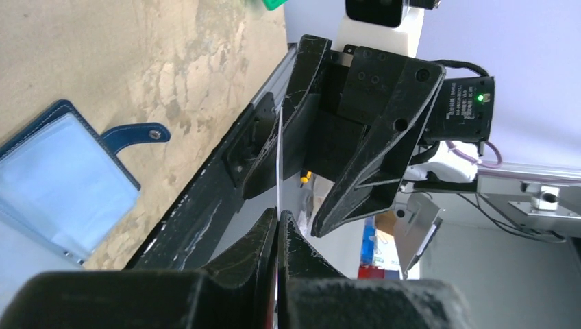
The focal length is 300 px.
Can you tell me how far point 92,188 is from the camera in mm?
222

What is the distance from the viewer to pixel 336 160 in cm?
23.0

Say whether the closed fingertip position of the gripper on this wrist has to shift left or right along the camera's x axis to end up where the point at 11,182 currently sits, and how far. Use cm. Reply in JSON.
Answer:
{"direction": "left", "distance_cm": 16.2}

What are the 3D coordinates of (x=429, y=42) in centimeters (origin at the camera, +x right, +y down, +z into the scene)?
(27.1, -25.3, 59.2)

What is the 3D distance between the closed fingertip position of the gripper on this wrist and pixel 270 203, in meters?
0.49

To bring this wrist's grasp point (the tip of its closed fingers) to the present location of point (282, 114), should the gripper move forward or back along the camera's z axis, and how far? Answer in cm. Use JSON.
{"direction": "forward", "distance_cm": 5.0}

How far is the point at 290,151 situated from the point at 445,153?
0.954 feet

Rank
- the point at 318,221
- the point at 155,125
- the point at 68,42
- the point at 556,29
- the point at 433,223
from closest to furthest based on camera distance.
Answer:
1. the point at 318,221
2. the point at 68,42
3. the point at 155,125
4. the point at 556,29
5. the point at 433,223

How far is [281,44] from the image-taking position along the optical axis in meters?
0.62

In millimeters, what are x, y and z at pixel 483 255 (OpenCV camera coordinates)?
(1914, 897, 2965)

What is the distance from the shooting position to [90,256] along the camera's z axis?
0.23 m

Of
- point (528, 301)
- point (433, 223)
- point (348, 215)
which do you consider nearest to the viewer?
point (348, 215)

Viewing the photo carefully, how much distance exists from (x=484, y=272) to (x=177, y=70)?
3437 millimetres

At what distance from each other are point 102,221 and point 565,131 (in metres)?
0.87

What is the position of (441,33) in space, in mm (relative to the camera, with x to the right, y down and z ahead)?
(288, -262, 575)

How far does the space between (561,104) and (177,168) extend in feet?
2.47

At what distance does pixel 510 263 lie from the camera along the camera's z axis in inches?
114.20

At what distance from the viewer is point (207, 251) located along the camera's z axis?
0.41 meters

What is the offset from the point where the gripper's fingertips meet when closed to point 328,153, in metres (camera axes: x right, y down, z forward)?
(0.034, -0.035, 0.083)

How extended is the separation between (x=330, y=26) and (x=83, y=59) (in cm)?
52.5

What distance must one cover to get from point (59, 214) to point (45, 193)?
0.75 inches

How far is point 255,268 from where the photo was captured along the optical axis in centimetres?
7.6

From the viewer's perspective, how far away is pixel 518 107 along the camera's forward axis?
635mm

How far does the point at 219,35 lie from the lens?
39.1 cm

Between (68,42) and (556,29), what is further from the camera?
(556,29)

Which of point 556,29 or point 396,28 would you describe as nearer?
point 396,28

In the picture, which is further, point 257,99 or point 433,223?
point 433,223
